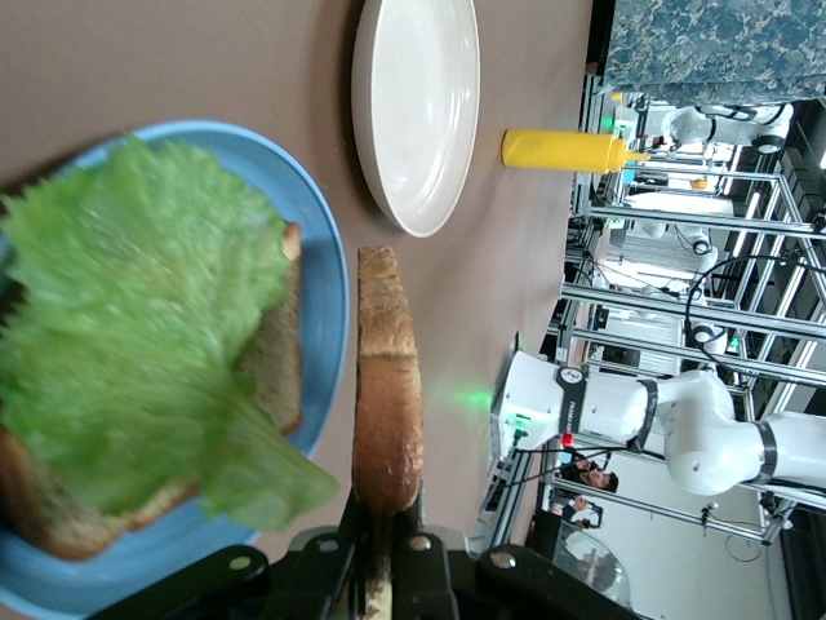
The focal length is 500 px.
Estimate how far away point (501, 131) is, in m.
0.653
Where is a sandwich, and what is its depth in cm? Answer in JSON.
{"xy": [150, 349], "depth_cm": 16.1}
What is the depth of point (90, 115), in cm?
17.4
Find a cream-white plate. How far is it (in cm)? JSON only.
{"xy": [417, 45], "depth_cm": 37.5}
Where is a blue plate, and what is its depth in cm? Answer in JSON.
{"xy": [44, 587], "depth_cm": 16.6}
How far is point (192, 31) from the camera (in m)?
0.206
